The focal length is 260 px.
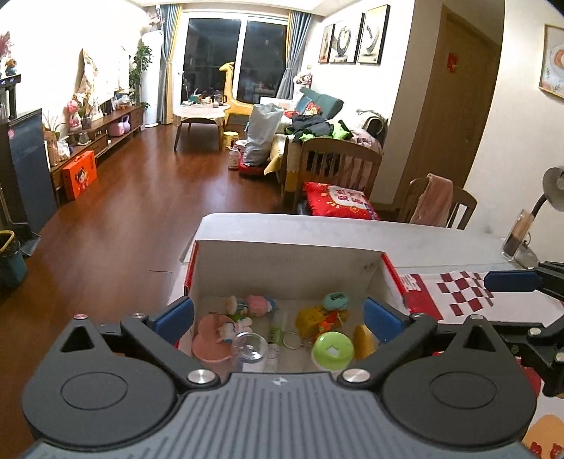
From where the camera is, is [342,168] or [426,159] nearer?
[342,168]

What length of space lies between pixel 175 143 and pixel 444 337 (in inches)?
136.85

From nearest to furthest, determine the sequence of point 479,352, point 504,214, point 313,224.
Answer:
point 479,352
point 313,224
point 504,214

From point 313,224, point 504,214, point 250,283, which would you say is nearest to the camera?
point 250,283

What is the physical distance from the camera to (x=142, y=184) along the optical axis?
2.20 m

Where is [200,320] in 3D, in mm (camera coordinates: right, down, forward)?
(-111, 119, 351)

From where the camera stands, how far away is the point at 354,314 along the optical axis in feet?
1.32

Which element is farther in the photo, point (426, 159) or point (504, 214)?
point (426, 159)

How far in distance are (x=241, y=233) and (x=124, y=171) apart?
2.47 metres

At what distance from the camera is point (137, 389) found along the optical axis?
4.9 cm

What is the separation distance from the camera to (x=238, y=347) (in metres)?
0.26

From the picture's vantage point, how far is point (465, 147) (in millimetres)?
2124

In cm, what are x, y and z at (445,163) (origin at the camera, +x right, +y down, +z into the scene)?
(167.0, -72.5, 220.3)

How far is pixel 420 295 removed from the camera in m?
0.46

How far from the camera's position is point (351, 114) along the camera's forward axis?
213.2 centimetres

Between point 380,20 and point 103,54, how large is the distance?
3.12 m

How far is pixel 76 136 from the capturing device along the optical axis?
1990 millimetres

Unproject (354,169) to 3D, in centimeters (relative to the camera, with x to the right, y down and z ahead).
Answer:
(56.0, -49.1, 186.5)

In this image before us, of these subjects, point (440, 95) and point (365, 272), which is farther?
point (440, 95)

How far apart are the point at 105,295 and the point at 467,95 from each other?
3304mm

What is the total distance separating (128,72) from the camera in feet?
9.44

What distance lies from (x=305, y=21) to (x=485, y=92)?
123.83 inches

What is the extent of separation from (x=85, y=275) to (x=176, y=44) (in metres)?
4.16
